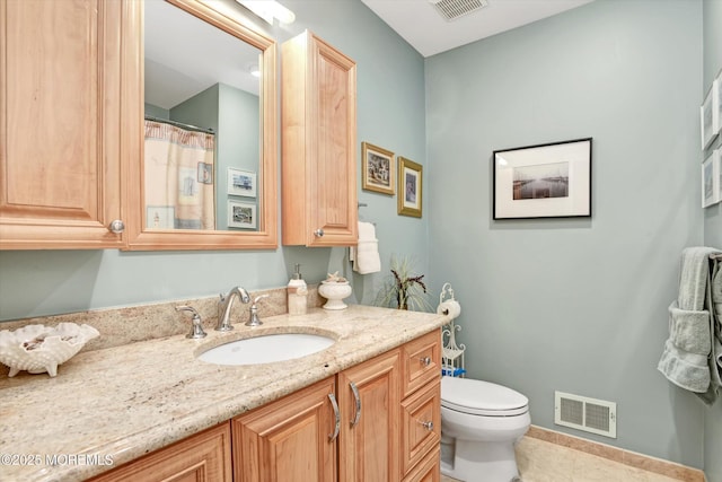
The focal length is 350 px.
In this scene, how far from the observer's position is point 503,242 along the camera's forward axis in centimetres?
236

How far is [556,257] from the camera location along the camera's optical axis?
7.16 feet

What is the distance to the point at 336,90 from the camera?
62.6 inches

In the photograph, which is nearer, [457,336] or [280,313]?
[280,313]

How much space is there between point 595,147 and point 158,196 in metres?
2.26

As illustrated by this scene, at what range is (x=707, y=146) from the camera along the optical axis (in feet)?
5.37

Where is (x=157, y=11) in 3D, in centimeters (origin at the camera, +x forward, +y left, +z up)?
(114, 66, 74)

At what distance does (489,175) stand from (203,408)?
7.39 ft

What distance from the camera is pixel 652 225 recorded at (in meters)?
1.91

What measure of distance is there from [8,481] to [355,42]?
215 centimetres

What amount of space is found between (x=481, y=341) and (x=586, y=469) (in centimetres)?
85

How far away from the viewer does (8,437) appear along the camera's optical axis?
1.79ft

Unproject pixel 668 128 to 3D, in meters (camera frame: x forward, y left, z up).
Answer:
(1.88, -1.64, 0.60)

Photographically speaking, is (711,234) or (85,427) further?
(711,234)

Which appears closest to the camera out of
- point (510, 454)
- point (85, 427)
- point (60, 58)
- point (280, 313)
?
point (85, 427)

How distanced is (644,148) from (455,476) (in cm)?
205

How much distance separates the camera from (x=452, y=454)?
1.96 m

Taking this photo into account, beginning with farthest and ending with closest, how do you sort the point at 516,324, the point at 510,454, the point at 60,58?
the point at 516,324, the point at 510,454, the point at 60,58

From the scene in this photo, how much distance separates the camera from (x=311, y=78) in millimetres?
1454

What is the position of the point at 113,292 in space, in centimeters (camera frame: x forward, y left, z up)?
(104, 73, -15)

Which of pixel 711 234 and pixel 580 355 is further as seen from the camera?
pixel 580 355

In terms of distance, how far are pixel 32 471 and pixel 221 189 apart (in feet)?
3.29

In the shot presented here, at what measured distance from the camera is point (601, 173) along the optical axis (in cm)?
205
